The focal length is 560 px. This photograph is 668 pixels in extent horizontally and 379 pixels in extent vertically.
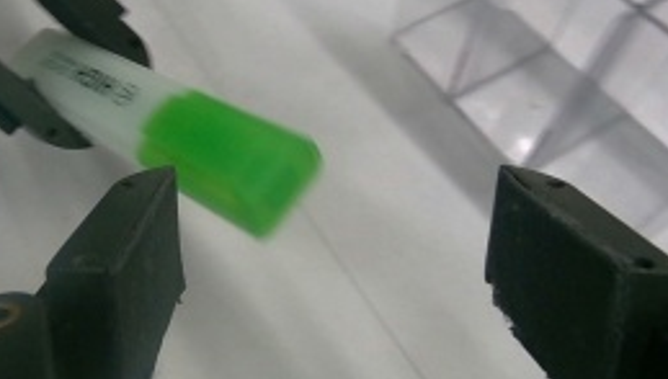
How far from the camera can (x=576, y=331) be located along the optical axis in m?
0.078

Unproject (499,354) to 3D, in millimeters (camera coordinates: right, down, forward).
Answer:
(51, 52, 182)

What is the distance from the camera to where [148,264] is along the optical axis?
0.248 ft

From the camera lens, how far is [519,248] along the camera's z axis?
0.090 metres

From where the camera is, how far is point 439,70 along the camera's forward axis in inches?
9.44

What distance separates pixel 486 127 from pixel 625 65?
0.206ft

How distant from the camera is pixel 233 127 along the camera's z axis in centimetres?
13.3

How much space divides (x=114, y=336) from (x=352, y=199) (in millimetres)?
148

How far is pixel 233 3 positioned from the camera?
0.260 m

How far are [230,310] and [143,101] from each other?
0.079 m

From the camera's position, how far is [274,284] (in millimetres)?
191

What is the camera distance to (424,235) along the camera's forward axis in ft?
0.663

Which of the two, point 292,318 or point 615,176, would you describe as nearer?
point 292,318

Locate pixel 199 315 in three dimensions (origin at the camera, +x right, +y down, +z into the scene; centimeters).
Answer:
(-4.5, 4.2, 18.4)

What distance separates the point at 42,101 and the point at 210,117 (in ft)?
0.179

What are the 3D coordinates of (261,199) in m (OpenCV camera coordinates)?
(-0.017, 0.002, 0.128)

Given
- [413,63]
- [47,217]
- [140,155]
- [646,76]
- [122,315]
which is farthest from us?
[413,63]

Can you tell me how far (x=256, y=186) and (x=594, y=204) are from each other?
0.070 m

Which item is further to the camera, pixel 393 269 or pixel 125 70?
pixel 393 269

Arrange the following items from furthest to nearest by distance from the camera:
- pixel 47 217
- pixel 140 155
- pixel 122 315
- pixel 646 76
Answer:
pixel 47 217 → pixel 646 76 → pixel 140 155 → pixel 122 315

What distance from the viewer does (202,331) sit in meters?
0.182

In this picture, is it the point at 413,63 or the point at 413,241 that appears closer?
the point at 413,241

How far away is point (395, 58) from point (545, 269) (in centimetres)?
17.5
